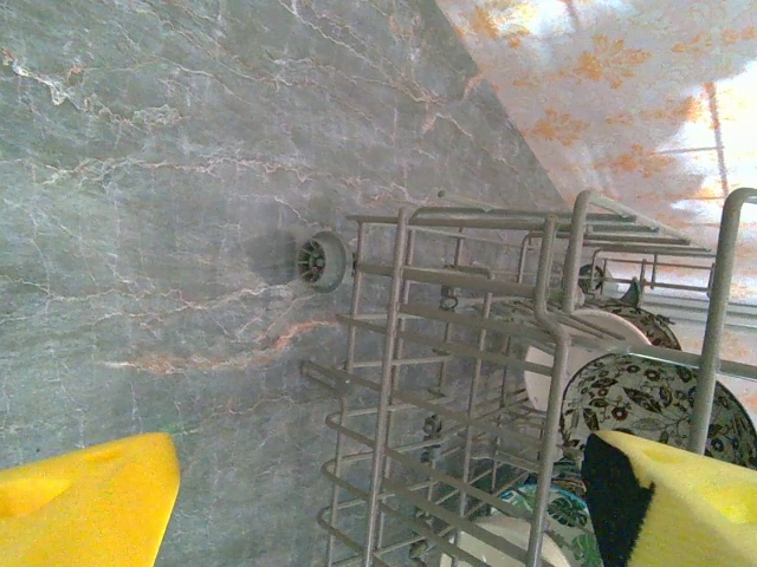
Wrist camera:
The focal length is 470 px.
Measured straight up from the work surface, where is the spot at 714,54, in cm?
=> 16.4 cm
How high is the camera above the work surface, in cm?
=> 22.3 cm
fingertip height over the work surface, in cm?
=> 16.5 cm
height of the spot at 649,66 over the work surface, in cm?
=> 12.4 cm
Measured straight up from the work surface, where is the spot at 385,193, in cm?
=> 0.0 cm
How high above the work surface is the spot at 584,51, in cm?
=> 8.4 cm
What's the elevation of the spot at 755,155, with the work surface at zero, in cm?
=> 18.7 cm
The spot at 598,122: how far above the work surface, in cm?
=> 7.3 cm
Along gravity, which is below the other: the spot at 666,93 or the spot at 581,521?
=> the spot at 581,521
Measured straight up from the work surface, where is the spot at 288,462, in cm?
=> 0.0 cm
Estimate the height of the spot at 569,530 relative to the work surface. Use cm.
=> 9.3 cm
